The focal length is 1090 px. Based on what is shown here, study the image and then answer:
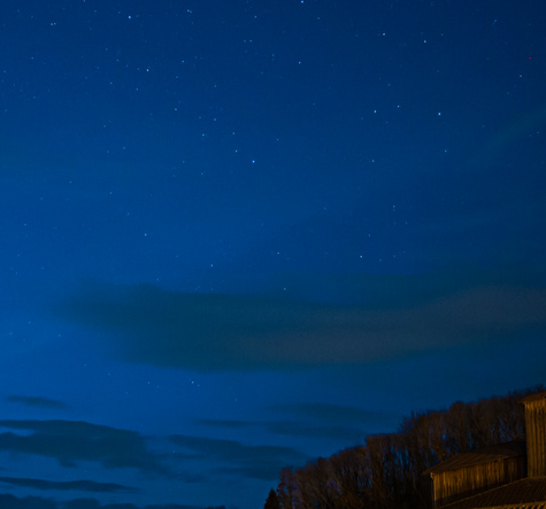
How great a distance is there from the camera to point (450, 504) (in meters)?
44.8

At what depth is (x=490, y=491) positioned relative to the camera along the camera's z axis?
41834mm

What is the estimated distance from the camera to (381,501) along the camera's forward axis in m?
81.5

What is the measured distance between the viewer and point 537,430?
42.6m
